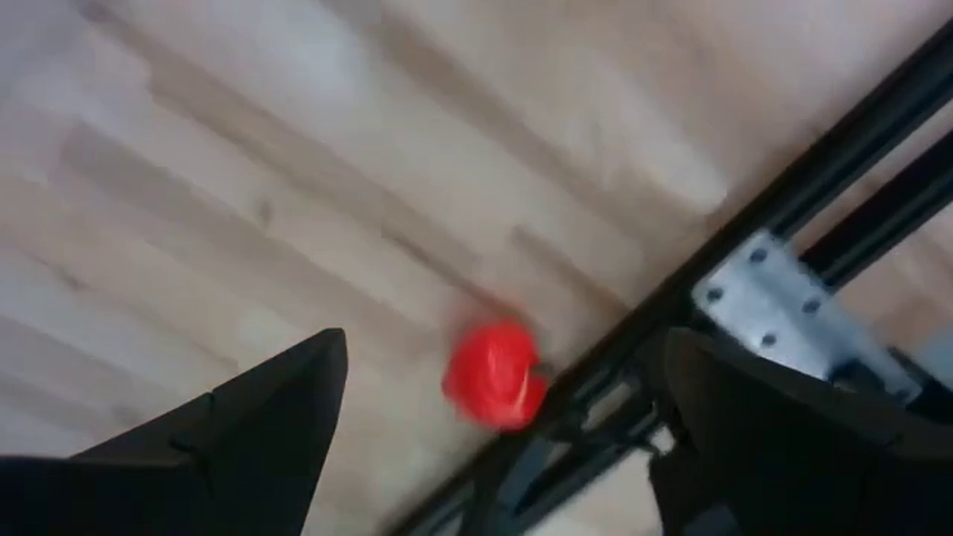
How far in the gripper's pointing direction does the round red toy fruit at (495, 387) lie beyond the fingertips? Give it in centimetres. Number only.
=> 13.3
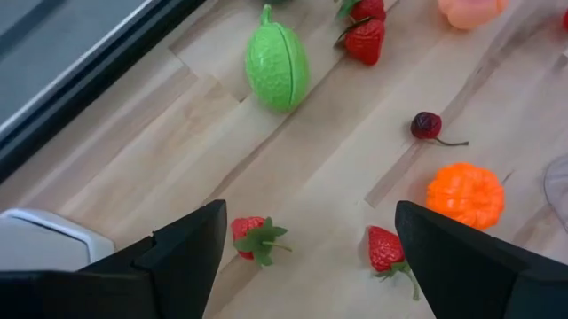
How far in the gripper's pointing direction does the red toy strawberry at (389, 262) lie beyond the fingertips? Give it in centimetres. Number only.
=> 6.9
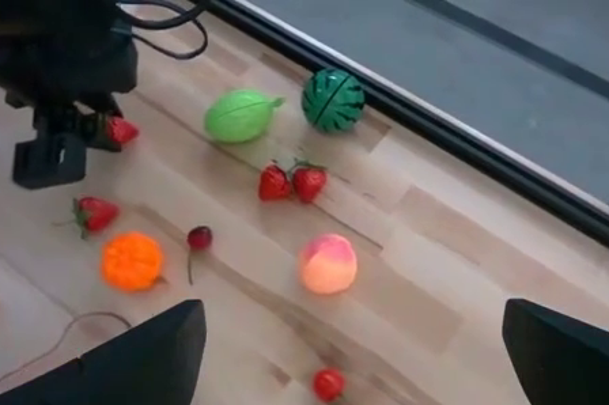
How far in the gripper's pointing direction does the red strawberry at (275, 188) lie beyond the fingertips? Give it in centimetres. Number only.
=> 31.6
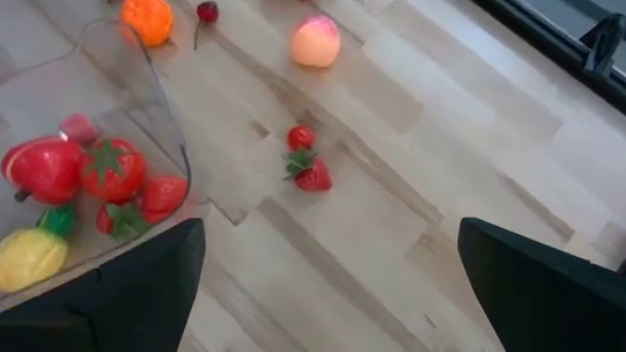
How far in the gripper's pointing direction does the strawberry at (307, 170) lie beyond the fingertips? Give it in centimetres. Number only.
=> 21.8
